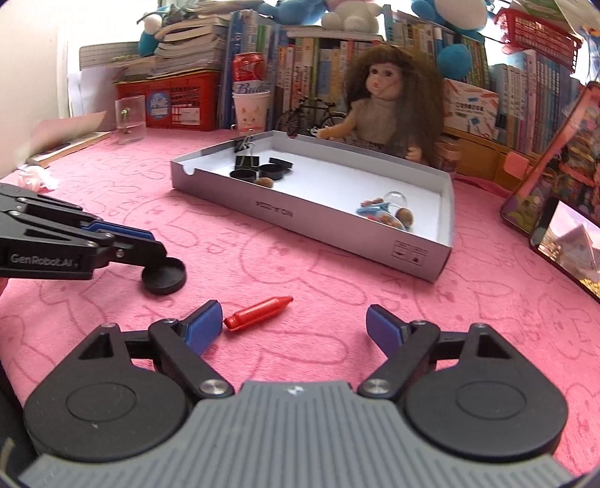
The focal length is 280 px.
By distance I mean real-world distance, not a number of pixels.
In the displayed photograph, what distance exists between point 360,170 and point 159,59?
59.1cm

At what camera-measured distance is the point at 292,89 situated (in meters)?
0.561

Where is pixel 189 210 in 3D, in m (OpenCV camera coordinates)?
(-0.110, -0.030, 0.273)

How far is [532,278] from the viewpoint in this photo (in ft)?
0.714

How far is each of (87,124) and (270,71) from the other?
0.482m

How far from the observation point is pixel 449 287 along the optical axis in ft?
0.670

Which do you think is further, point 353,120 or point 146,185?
point 353,120

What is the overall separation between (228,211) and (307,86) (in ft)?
1.382

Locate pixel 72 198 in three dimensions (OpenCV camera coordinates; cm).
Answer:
(-30.3, -5.6, 28.4)

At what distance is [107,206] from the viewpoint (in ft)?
0.882

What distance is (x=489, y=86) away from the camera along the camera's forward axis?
420 mm

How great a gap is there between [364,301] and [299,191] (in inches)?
6.99

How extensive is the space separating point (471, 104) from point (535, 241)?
0.302 meters

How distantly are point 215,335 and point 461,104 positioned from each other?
553mm

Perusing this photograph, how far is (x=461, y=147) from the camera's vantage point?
42.2 cm

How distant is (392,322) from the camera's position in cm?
11.0

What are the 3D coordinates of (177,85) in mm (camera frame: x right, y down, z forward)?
(-300, -388, 581)

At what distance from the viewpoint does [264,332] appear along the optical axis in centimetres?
16.0

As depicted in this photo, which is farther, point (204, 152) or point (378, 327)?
point (204, 152)

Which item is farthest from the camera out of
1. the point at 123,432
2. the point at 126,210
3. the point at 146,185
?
the point at 146,185

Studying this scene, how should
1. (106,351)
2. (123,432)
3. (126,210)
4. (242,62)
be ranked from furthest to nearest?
(242,62)
(126,210)
(106,351)
(123,432)

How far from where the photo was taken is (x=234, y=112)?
1.954 feet

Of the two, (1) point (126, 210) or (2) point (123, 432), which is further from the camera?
(1) point (126, 210)
